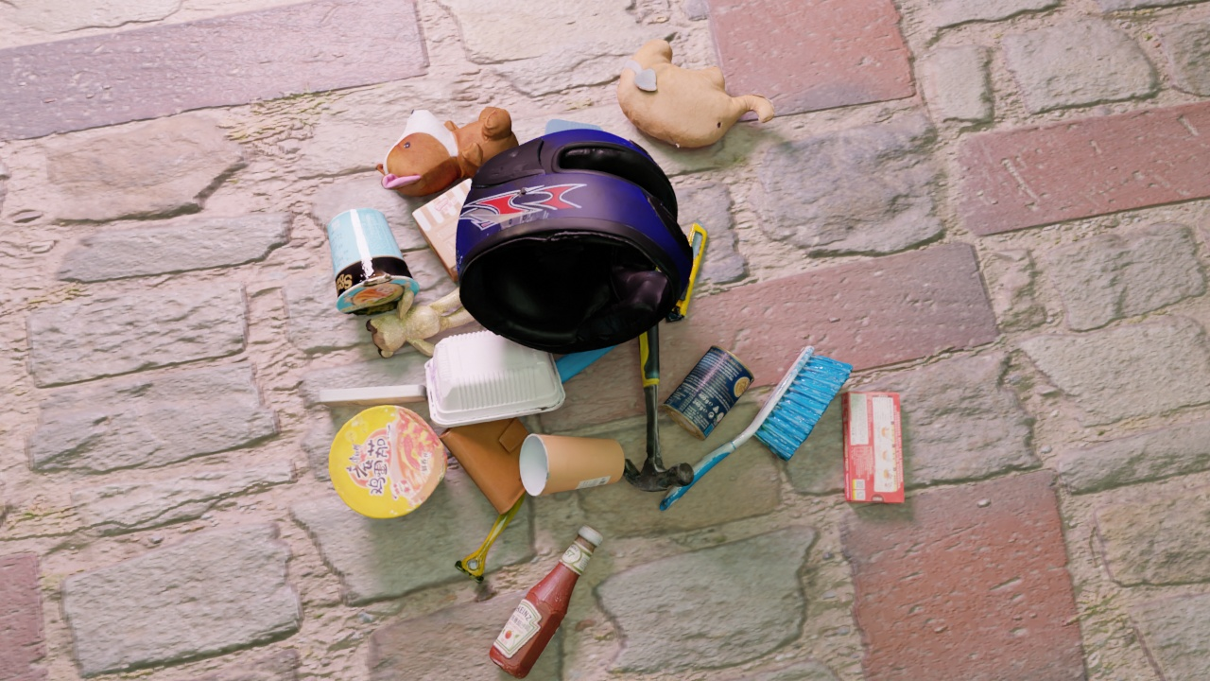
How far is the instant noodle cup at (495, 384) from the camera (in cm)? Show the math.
Edge pixels: (425, 385), (556, 366)
Physical size ≈ 17.3 cm
Apparent size = √((556 - 425)² + (385 - 366)²) = 132 px
Focal length ≈ 870 px
Distance = focal length × physical size / apparent size = 870 × 17.3 / 132 = 114.0 cm
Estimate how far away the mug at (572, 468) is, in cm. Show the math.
Edge pixels: (518, 464), (625, 464)
Physical size ≈ 13.8 cm
Apparent size = 625 - 518 = 107 px
Distance = focal length × physical size / apparent size = 870 × 13.8 / 107 = 112.2 cm
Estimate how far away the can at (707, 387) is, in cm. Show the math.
Edge pixels: (737, 358), (681, 426)
Physical size ≈ 12.0 cm
Apparent size = √((737 - 681)² + (426 - 358)²) = 88 px
Distance = focal length × physical size / apparent size = 870 × 12.0 / 88 = 118.6 cm
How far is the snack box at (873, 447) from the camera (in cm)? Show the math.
Edge pixels: (871, 391), (874, 502)
Physical size ≈ 15.3 cm
Apparent size = √((874 - 871)² + (502 - 391)²) = 111 px
Distance = focal length × physical size / apparent size = 870 × 15.3 / 111 = 119.9 cm
